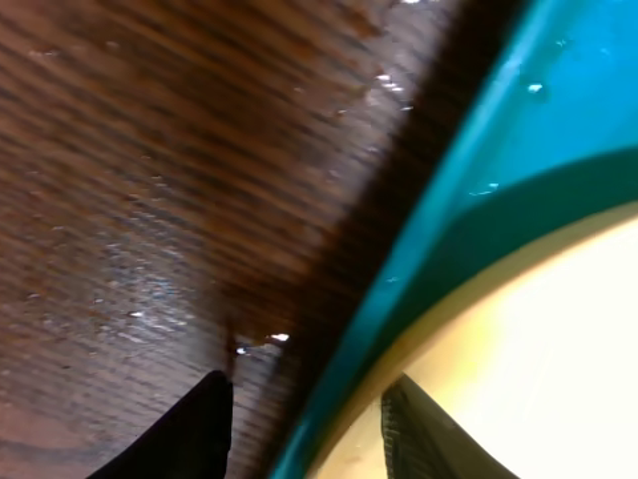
Q1. How far into the scene is the yellow plate near (600, 347), counting from the camera?
A1. 9.7 cm

Q2. Range to the spot at (376, 177)?
A2. 8.7 cm

Q3. Tell me which of the spot at (303, 59) and the spot at (363, 430) sits nearer to the lens.
A3. the spot at (303, 59)

Q4. So is the spot at (449, 369) further from the camera than 5 cm, would you say? Answer yes or no.
A4. yes

Q5. From where this photo was taken, how far away is the spot at (468, 367)?
A5. 9.7 cm

Q6. Taking depth into account, what's the distance between the spot at (449, 369) and the spot at (324, 312)?
A6. 3.1 cm

